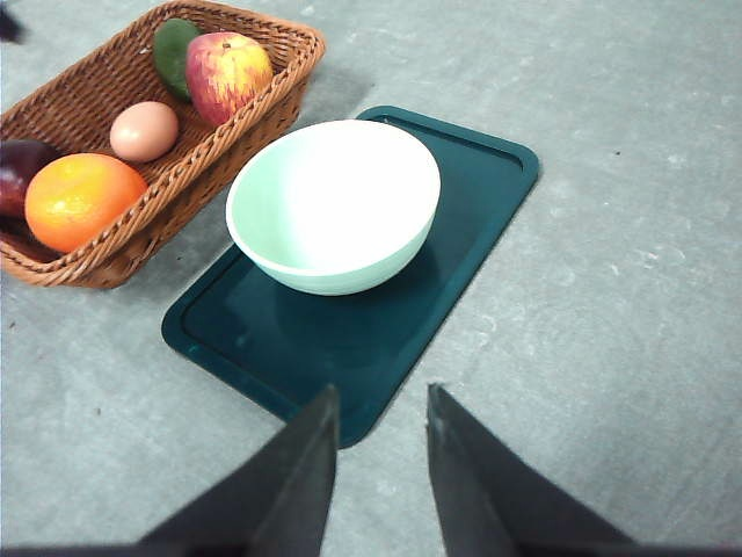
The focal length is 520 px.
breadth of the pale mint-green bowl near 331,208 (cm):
12.6
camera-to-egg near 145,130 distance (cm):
41.6
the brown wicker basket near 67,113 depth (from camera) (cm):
44.4
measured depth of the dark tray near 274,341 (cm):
33.6
